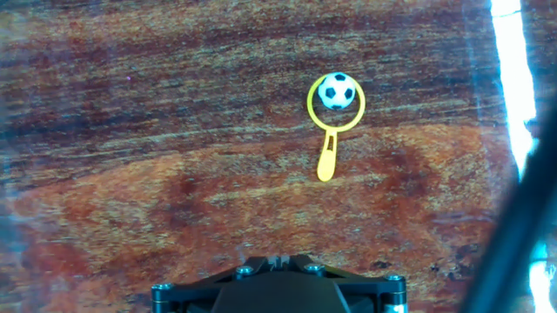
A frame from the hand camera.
[INFO] gripper opening for the ball: 1.3 in
[INFO] depth to the ball: 14.4 in
